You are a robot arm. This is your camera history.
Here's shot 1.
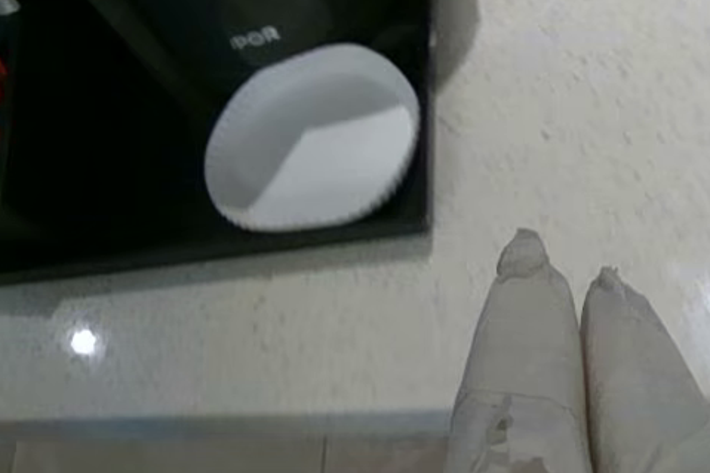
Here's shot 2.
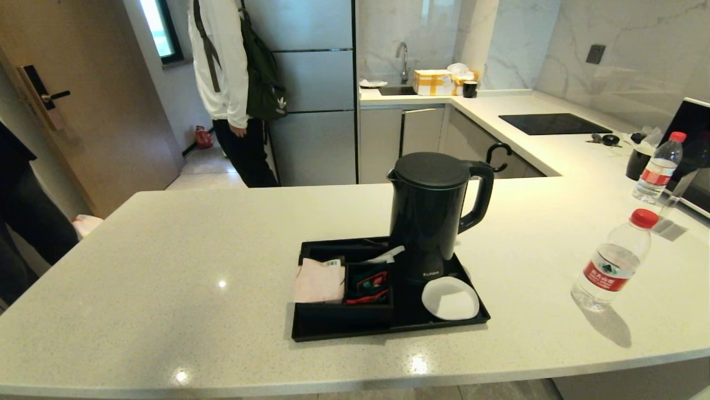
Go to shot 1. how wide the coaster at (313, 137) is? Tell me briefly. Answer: About 0.106 meters across.
